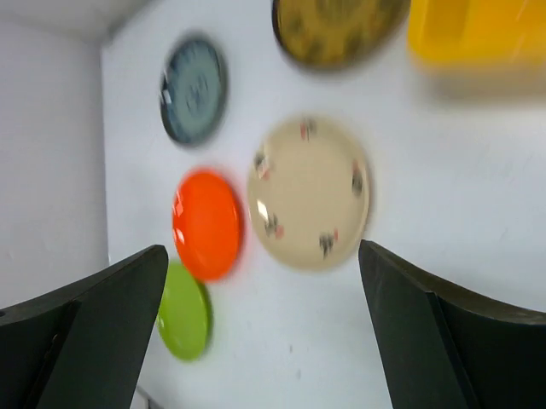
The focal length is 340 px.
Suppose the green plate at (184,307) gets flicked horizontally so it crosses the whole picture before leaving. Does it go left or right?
Right
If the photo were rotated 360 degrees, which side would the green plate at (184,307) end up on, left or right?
Left
